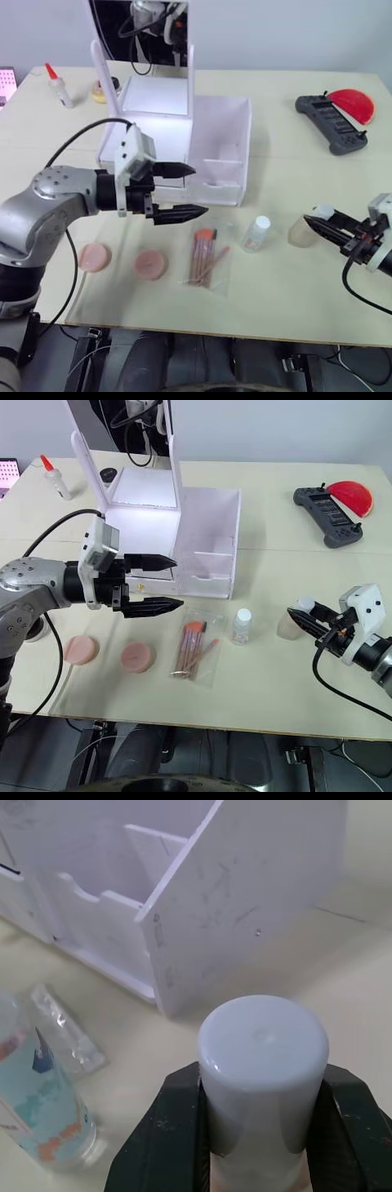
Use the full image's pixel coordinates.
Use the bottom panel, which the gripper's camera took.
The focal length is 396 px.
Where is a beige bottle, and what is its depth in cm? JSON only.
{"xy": [264, 1091], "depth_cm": 6.9}
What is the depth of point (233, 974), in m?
0.222
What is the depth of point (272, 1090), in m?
0.069
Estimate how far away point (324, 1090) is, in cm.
7.9
